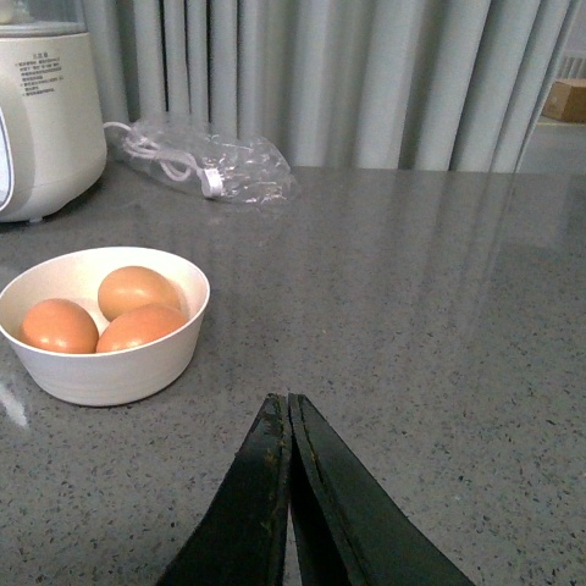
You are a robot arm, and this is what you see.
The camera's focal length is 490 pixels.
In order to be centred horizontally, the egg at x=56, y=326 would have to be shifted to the right.
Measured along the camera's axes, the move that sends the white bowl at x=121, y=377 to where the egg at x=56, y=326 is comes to 3.8 centimetres left, 2.5 centimetres up and 1.4 centimetres forward.
